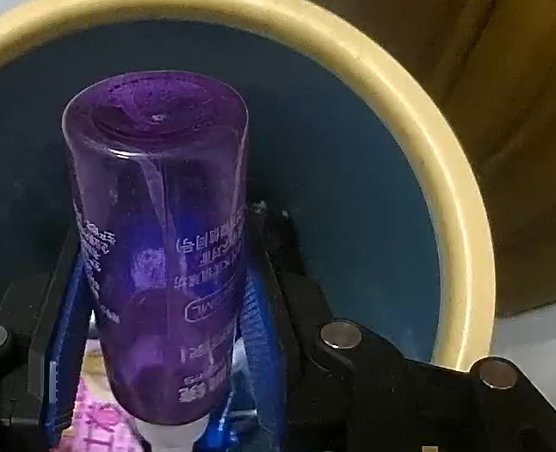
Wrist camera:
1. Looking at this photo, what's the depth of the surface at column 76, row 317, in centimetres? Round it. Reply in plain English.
The surface at column 76, row 317 has a depth from the camera of 9 centimetres.
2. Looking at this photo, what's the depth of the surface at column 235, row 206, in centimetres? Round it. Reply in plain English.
The surface at column 235, row 206 has a depth from the camera of 9 centimetres.
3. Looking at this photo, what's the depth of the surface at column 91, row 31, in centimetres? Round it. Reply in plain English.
The surface at column 91, row 31 has a depth from the camera of 22 centimetres.
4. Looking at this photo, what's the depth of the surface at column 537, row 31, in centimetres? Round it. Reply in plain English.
The surface at column 537, row 31 has a depth from the camera of 18 centimetres.
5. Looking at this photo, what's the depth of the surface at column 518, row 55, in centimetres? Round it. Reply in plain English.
The surface at column 518, row 55 has a depth from the camera of 20 centimetres.
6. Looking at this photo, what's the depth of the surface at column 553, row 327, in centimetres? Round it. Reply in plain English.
The surface at column 553, row 327 has a depth from the camera of 26 centimetres.
